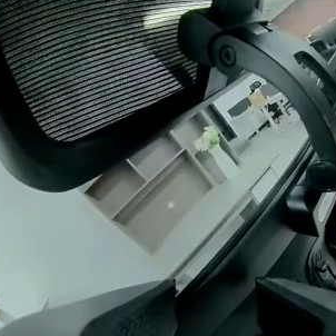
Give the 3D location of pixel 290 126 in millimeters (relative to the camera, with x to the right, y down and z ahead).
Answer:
(2456, -992, 2925)

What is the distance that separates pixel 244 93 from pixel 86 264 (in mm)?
4852

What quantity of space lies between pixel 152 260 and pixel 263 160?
0.93 m

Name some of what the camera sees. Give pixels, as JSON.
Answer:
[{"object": "chair", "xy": [96, 30]}]

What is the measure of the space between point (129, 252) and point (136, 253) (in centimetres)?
4.1

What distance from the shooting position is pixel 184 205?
113.8cm

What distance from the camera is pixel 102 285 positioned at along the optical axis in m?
0.96

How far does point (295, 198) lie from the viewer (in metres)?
0.11

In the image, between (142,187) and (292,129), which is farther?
(292,129)

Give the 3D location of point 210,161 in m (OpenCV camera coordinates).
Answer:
(0.270, -0.044, 1.061)

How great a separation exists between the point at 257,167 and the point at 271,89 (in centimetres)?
257.7

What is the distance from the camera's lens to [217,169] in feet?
3.48

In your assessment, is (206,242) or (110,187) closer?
(206,242)

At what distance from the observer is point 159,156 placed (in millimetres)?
1094

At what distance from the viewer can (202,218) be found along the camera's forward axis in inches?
34.77

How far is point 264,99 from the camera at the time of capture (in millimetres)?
2848

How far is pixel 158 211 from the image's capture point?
111.4cm

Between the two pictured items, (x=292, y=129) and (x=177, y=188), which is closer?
(x=177, y=188)
